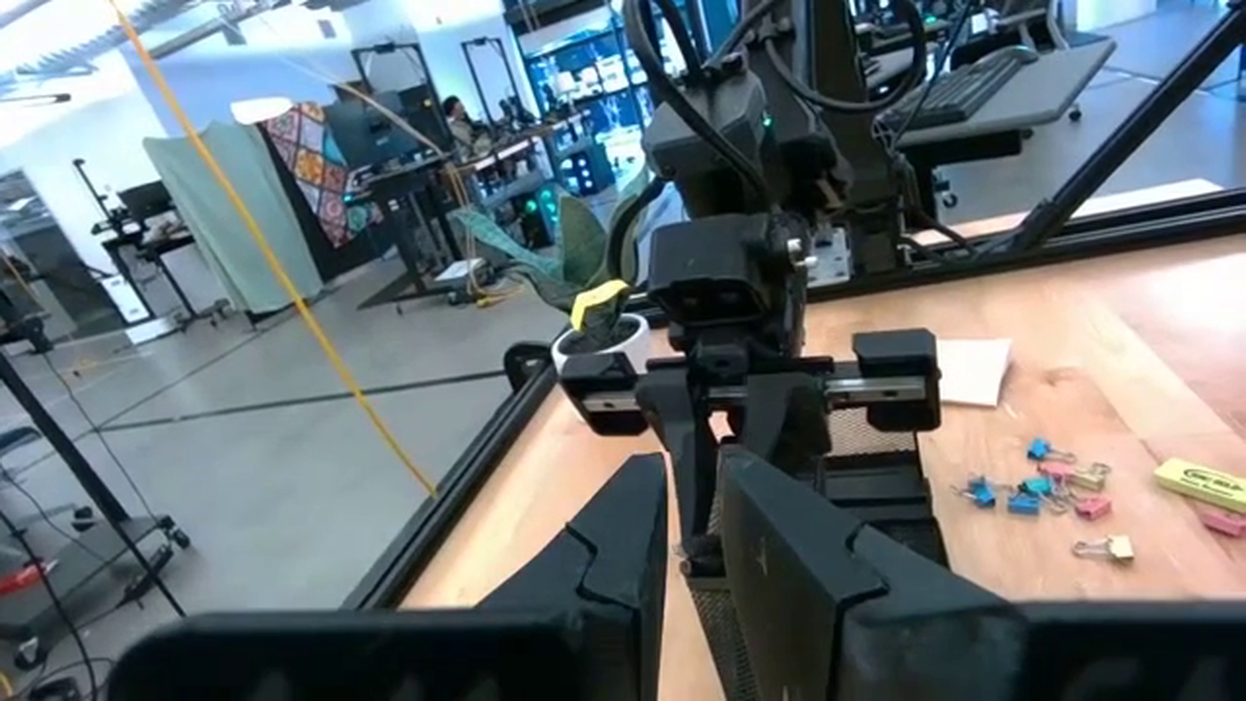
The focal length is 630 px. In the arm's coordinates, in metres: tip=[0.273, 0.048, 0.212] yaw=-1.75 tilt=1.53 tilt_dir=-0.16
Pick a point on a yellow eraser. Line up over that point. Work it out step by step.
Yellow eraser: pixel (1209, 485)
Where the gripper would land: below the image
Gap right in the image ≈ 0.254 m
Gap up in the image ≈ 0.192 m
Image right, in the arm's axes = (cos(yaw), sin(yaw)) = (cos(-1.75), sin(-1.75)) = (-0.178, -0.984)
Image up, in the arm's axes = (-sin(yaw), cos(yaw)) = (0.984, -0.178)
Move = gap right * image right + gap up * image up = 0.254 * (-0.178, -0.984) + 0.192 * (0.984, -0.178) = (0.144, -0.284) m
New position = tip + move = (0.273, 0.048) + (0.144, -0.284) = (0.417, -0.236) m
Distance to move = sqrt(0.144^2 + (-0.284)^2) = 0.318 m
Lined up to begin with (within 0.02 m)? 0.318 >= 0.02, so no
